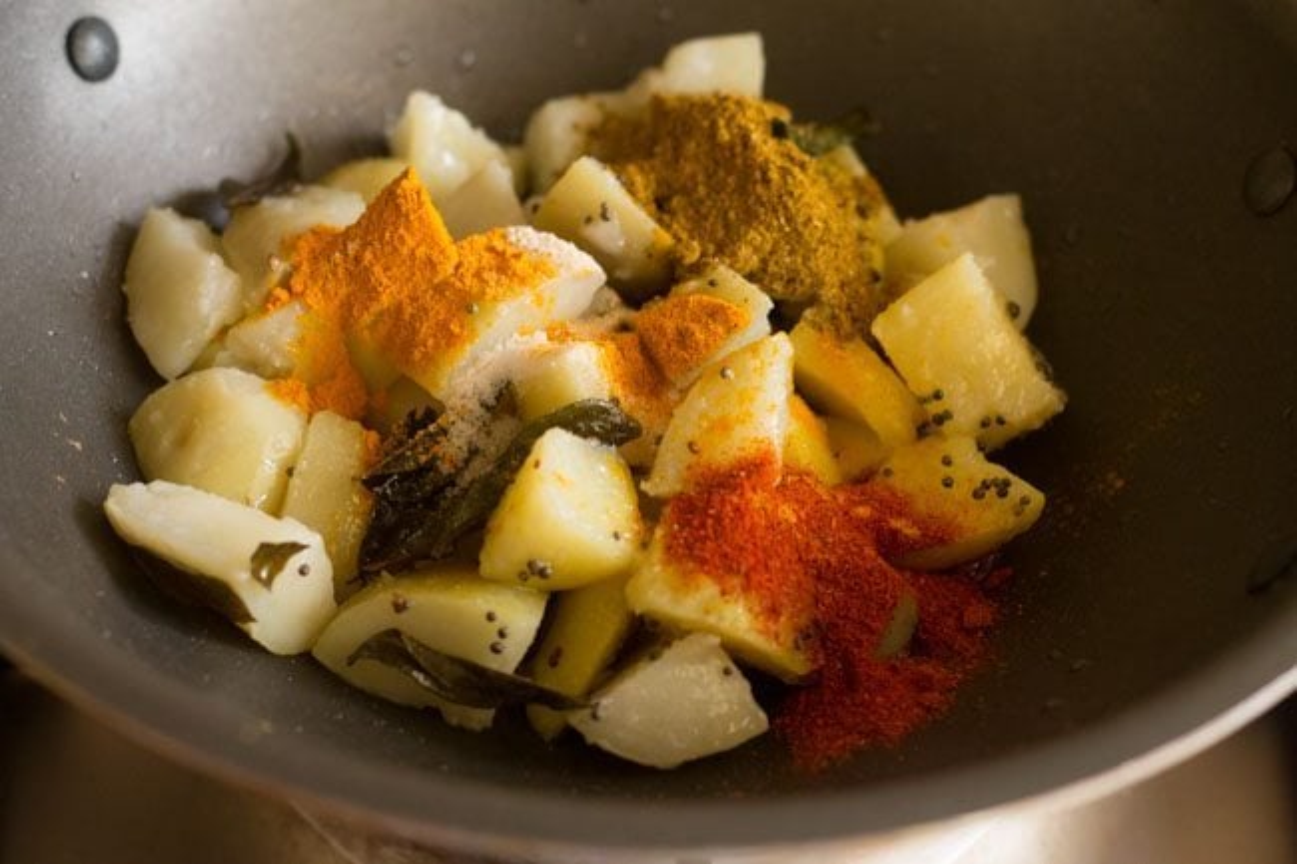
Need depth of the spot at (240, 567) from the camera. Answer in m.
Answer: Approx. 0.314 m.
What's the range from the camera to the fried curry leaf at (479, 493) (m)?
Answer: Approx. 0.332 m.
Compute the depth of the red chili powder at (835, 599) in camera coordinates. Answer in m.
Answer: Approx. 0.329 m.
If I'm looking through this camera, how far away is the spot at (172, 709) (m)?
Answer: Approx. 0.276 m.
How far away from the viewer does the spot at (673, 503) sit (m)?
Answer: Approx. 0.329 m.
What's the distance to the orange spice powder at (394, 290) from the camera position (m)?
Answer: Approx. 0.349 m.
